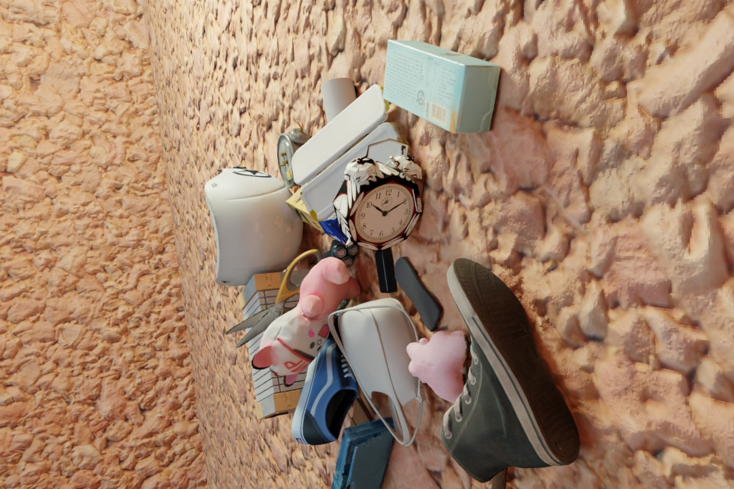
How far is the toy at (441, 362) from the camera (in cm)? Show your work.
Edge pixels: (449, 331), (449, 402)
Real span ≈ 9.2 cm
Span in pixels = 402 - 331 = 71 px
Focal length ≈ 620 px
Distance = focal length * real span / span in pixels = 620 * 9.2 / 71 = 80.3 cm
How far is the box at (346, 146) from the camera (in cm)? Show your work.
Edge pixels: (304, 205), (397, 127)
Real span ≈ 17.9 cm
Span in pixels = sqrt((397 - 304)^2 + (205 - 127)^2) = 121 px
Distance = focal length * real span / span in pixels = 620 * 17.9 / 121 = 91.7 cm
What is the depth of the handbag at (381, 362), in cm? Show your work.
Edge pixels: (340, 309), (411, 445)
Real span ≈ 22.7 cm
Span in pixels = sqrt((411 - 340)^2 + (445 - 309)^2) = 153 px
Distance = focal length * real span / span in pixels = 620 * 22.7 / 153 = 92.0 cm
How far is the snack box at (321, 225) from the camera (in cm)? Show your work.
Edge pixels: (290, 196), (346, 240)
Real span ≈ 12.0 cm
Span in pixels = sqrt((346 - 290)^2 + (240 - 196)^2) = 71 px
Distance = focal length * real span / span in pixels = 620 * 12.0 / 71 = 104.8 cm
